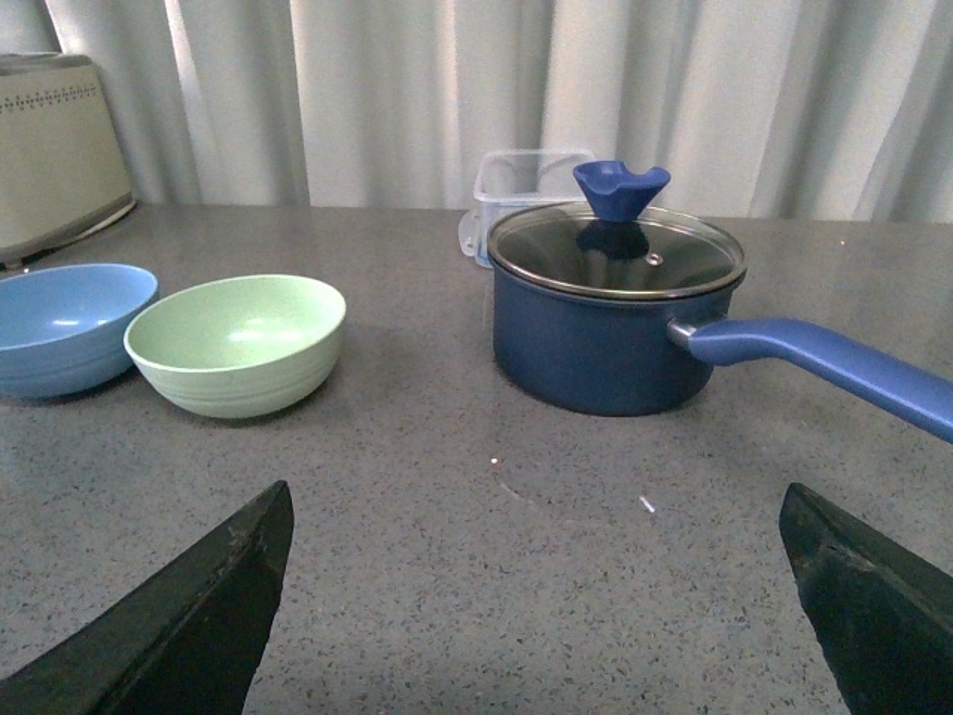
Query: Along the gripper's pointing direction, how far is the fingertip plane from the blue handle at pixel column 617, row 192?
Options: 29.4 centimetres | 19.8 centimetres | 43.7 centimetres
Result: 29.4 centimetres
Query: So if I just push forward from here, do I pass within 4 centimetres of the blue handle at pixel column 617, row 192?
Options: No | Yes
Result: No
